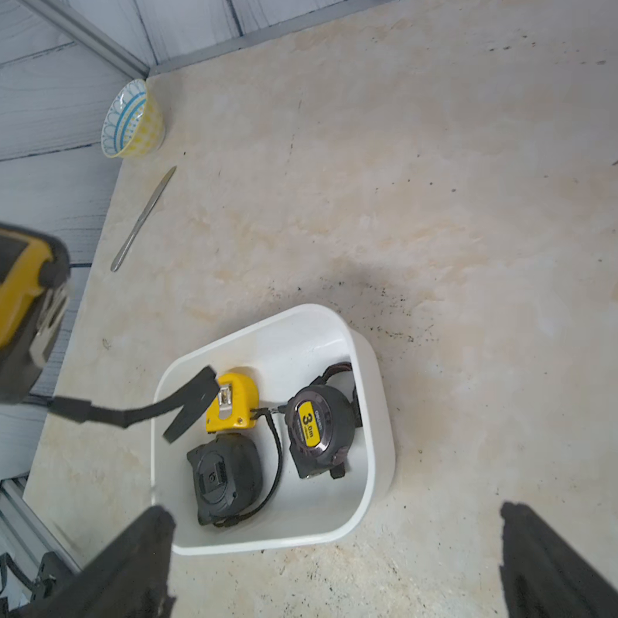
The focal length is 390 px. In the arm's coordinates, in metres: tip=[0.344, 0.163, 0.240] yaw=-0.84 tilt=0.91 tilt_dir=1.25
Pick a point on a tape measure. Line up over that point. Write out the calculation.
Tape measure: at (321, 414)
Going straight down, the gripper lands at: (513, 452)
Offset right in the image ≈ -0.137 m
Offset up in the image ≈ 0.022 m
Image right, in the arm's axes = (cos(yaw), sin(yaw)) = (cos(-0.84), sin(-0.84)) = (0.667, -0.745)
Image up, in the arm's axes = (-sin(yaw), cos(yaw)) = (0.745, 0.667)
Move = offset right × image right + offset up × image up = -0.137 × (0.667, -0.745) + 0.022 × (0.745, 0.667) = (-0.075, 0.117) m
Target = tip + move = (0.344, 0.163) + (-0.075, 0.117) = (0.269, 0.280) m
Length of the move = √((-0.075)² + 0.117²) = 0.139 m
Lined up before the move (within 0.02 m)? 0.139 ≥ 0.02, so no
